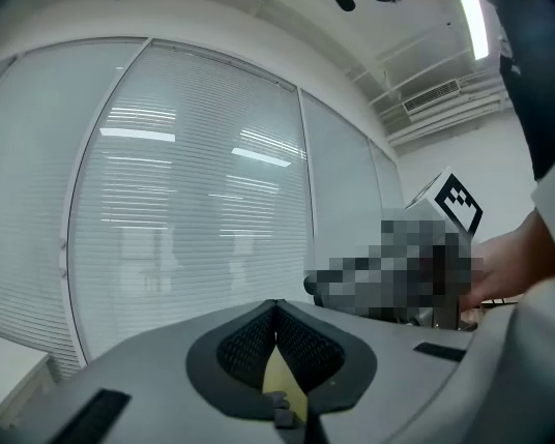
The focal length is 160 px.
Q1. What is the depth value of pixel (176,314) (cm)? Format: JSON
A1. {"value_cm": 47.3}

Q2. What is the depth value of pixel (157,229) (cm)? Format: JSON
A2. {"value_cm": 48.0}

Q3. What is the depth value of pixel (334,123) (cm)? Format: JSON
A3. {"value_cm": 116.1}

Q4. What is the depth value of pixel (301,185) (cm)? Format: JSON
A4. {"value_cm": 86.5}

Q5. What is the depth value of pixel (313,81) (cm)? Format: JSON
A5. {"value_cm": 110.9}

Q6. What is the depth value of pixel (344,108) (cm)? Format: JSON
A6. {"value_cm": 131.1}

